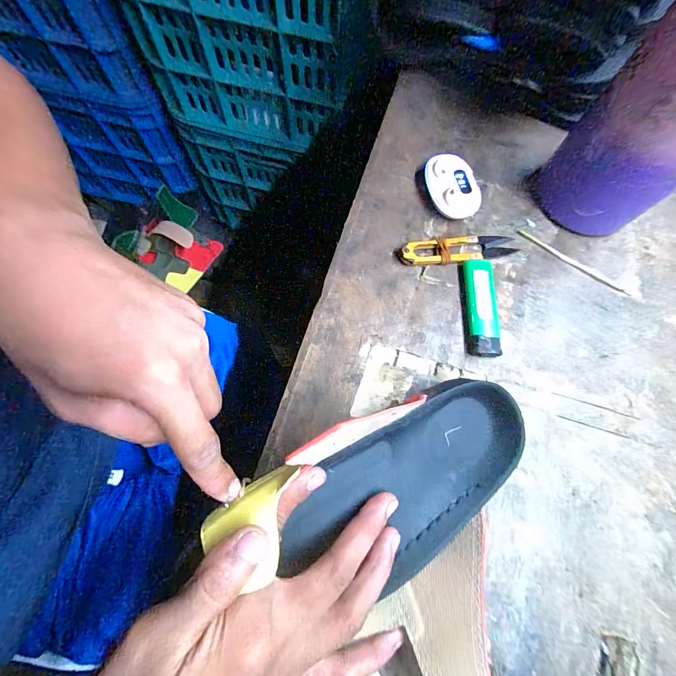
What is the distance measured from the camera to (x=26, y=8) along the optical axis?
479 millimetres

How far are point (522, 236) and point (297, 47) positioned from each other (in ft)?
1.207

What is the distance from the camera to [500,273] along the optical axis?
0.302 metres

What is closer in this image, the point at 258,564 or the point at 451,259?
the point at 258,564

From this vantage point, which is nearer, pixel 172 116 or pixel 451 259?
pixel 451 259

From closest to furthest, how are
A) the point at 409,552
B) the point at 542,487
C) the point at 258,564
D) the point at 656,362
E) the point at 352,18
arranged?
1. the point at 258,564
2. the point at 409,552
3. the point at 542,487
4. the point at 656,362
5. the point at 352,18

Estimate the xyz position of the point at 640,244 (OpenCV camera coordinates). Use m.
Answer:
(0.265, -0.082, 0.313)

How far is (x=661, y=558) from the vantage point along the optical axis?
242mm

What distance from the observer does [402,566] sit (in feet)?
0.693

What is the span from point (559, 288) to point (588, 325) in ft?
0.124

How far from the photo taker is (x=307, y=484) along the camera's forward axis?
7.69 inches

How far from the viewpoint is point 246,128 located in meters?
0.579

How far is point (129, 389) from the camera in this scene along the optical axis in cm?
15.4

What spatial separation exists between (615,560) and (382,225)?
298mm

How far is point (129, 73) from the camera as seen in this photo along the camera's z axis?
21.49 inches

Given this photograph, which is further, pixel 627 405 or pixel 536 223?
pixel 536 223

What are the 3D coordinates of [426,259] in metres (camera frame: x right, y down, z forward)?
(0.074, -0.066, 0.297)

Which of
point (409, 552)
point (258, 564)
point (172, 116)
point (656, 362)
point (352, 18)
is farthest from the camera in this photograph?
point (172, 116)

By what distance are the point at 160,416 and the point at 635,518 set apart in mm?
315

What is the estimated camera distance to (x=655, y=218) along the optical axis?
1.043 ft

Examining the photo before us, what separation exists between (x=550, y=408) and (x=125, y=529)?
1.343 feet

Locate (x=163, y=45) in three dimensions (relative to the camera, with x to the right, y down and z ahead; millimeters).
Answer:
(-238, -399, 486)

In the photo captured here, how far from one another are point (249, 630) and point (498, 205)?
35.1 cm
